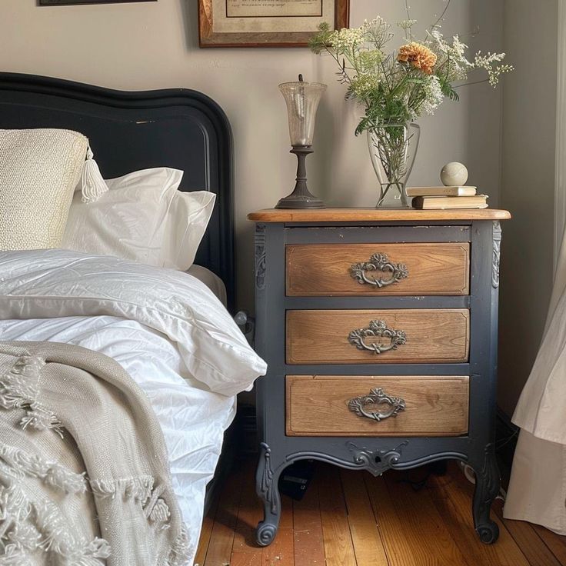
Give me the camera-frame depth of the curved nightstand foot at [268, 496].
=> Around 1.92 m
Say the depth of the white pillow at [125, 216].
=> Around 2.06 m
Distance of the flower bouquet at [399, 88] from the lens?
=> Around 2.04 m
